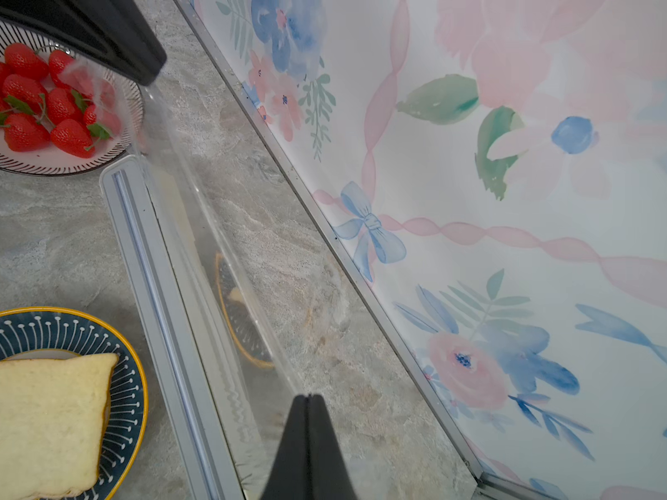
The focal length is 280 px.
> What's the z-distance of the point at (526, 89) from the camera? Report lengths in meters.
The camera is separated from the point at (526, 89) by 0.268 m.
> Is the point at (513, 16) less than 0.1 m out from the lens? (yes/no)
no
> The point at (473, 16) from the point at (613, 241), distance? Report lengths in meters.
Between the point at (473, 16) and the point at (613, 241), the distance is 0.235 m.
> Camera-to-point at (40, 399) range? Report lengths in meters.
The point at (40, 399) is at a depth of 0.246 m.
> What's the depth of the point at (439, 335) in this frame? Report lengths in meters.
In camera coordinates, the point at (439, 335) has a depth of 0.482 m.
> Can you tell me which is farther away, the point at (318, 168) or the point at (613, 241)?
Out of the point at (318, 168) and the point at (613, 241), the one further from the camera is the point at (318, 168).
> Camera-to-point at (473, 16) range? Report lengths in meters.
The point at (473, 16) lies at roughly 0.267 m from the camera.
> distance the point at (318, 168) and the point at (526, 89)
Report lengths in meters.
The real-world distance between the point at (318, 168) and the point at (526, 89) is approximately 0.301 m.
